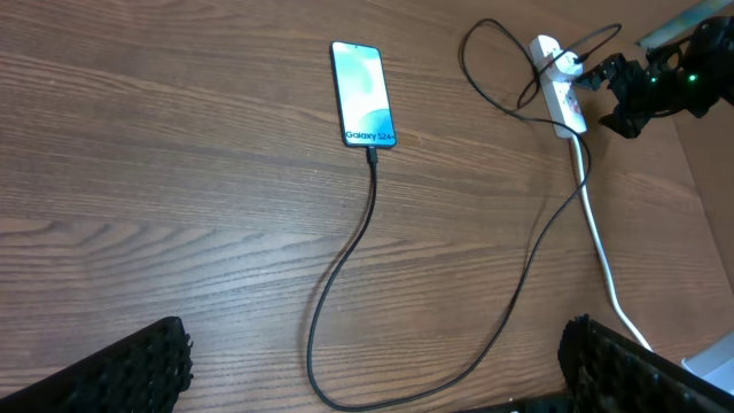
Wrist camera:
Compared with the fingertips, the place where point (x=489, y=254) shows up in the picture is higher.
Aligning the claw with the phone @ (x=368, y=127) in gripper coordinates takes 0.1 cm to the right and 5.0 cm down.
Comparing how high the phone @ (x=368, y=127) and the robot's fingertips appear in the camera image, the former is higher.
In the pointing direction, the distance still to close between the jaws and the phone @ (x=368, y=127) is 41.6 cm.
